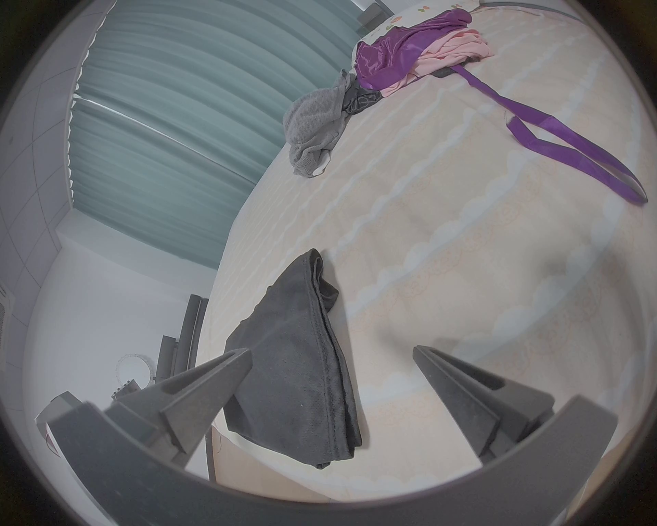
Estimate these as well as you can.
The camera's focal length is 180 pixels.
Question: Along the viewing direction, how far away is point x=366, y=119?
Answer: 289 millimeters.

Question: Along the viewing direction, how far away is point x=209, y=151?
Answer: 1207 millimeters.

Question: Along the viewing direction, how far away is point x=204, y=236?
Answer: 1935 millimeters.

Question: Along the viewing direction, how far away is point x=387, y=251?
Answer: 155 millimeters.

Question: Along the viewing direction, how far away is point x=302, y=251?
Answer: 271 millimeters.

